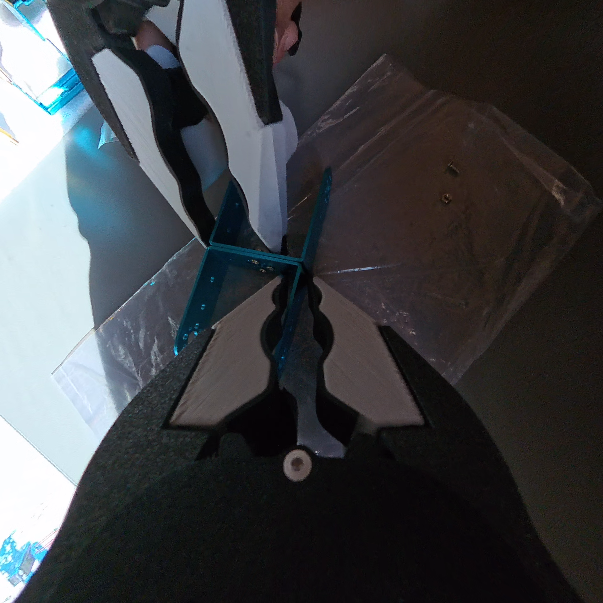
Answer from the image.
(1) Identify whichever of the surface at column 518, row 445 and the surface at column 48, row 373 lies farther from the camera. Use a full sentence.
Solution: Between the surface at column 518, row 445 and the surface at column 48, row 373, the object deeper in the scene is the surface at column 48, row 373.
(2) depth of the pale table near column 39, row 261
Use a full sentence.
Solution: Relative to the camera, the pale table near column 39, row 261 sits at a depth of 18.5 cm.
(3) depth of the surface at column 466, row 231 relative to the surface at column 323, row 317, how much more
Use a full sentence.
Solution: The surface at column 466, row 231 is more remote from the camera than the surface at column 323, row 317 by 4.8 cm.
